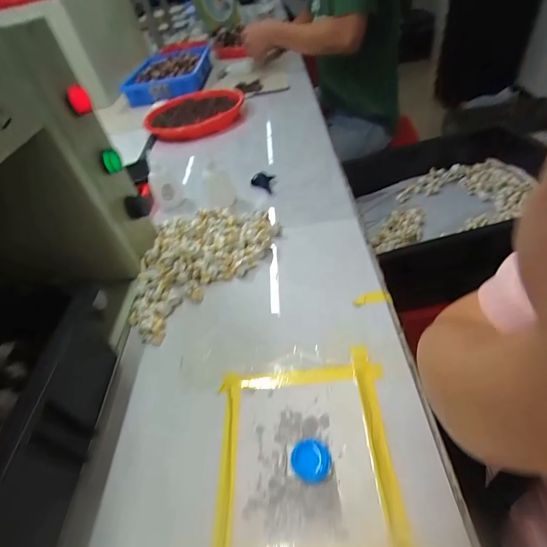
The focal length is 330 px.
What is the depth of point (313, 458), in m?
0.253
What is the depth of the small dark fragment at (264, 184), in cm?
57.3
